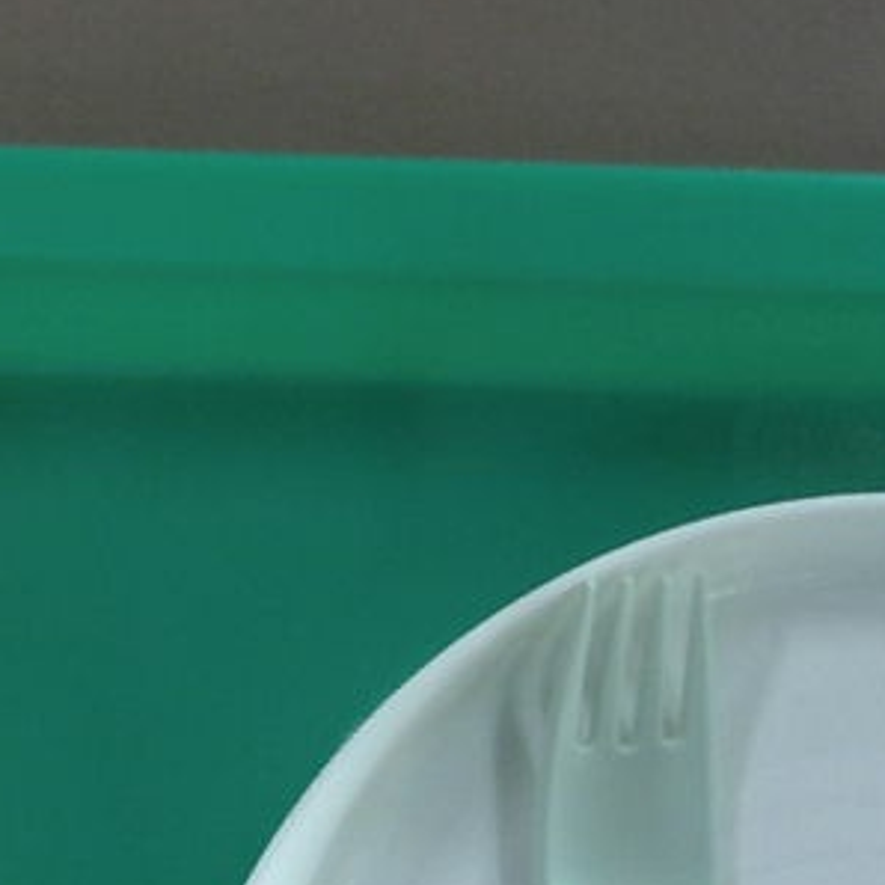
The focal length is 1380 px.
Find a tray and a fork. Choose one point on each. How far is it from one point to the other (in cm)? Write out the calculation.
Tray: at (10, 503), depth ≈ 19.2 cm
Fork: at (631, 806), depth ≈ 18.2 cm
Gap in the image plane ≈ 9.4 cm
Depth gap = 19.2 - 18.2 = 1.0 cm
Total distance = √(gap in the image plane² + depth gap²) = √(9.4² + 1.0²) = 9.5 cm
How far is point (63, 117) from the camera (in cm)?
19.8
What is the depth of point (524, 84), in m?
0.200
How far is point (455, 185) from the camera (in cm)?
16.8
